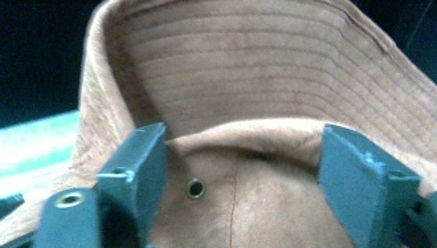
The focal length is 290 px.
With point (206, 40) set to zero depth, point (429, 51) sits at 1.03 m.
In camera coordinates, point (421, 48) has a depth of 1.25 m.
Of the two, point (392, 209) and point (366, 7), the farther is point (366, 7).
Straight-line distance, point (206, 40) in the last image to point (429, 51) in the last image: 1.39 m.
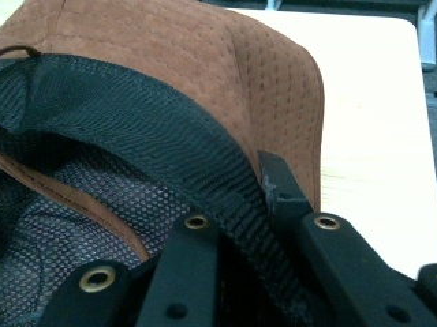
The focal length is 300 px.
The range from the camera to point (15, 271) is 0.12 m.
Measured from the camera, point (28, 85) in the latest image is 0.10 m away.
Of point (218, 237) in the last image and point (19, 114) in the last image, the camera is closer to point (218, 237) in the last image.
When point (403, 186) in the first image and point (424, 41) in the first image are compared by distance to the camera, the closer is point (403, 186) in the first image.
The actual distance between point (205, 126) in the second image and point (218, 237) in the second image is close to 0.03 m.
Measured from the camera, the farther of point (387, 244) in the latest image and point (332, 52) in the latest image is point (332, 52) in the latest image.
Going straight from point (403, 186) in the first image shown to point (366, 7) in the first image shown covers 1.40 m.
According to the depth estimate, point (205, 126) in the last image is 0.09 m from the camera.
